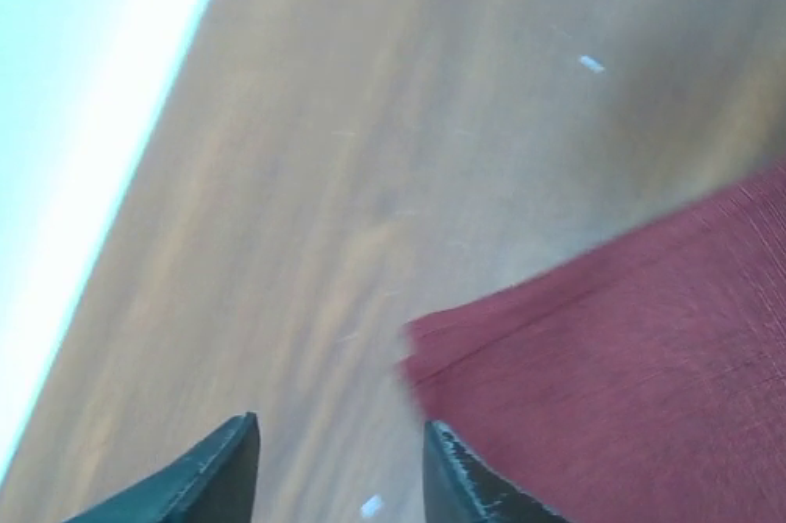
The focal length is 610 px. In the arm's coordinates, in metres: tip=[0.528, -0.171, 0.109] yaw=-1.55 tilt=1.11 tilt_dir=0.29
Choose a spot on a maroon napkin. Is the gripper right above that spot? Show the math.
Maroon napkin: pixel (663, 384)
Where the gripper would land: (463, 442)
Offset right in the picture: about 0.069 m
Offset up in the picture: about 0.018 m
Picture right, in the arm's axes = (cos(yaw), sin(yaw)) = (cos(-1.55), sin(-1.55)) = (0.021, -1.000)
Picture up, in the arm's axes = (-sin(yaw), cos(yaw)) = (1.000, 0.021)
Move = offset right * picture right + offset up * picture up = 0.069 * (0.021, -1.000) + 0.018 * (1.000, 0.021) = (0.019, -0.069) m
New position = tip + move = (0.528, -0.171) + (0.019, -0.069) = (0.547, -0.240) m
Distance to move = sqrt(0.019^2 + (-0.069)^2) = 0.072 m
Lined up (within 0.02 m)? 0.072 >= 0.02, so no
